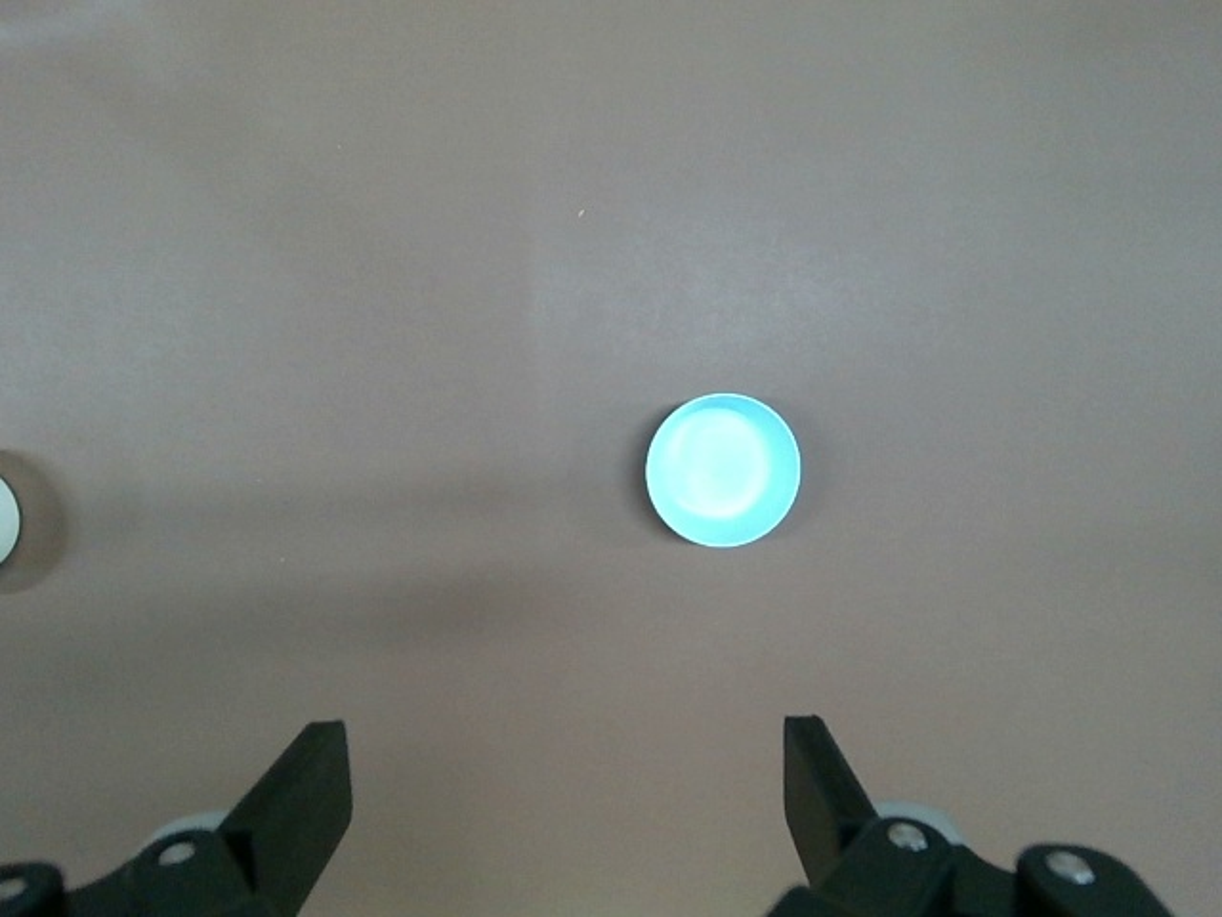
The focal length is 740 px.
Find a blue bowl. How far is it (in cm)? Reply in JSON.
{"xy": [724, 472], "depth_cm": 60.8}
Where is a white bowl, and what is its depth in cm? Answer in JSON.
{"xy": [10, 526], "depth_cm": 59.5}
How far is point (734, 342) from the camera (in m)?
0.61
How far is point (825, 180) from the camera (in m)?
0.59
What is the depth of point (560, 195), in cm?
59.3
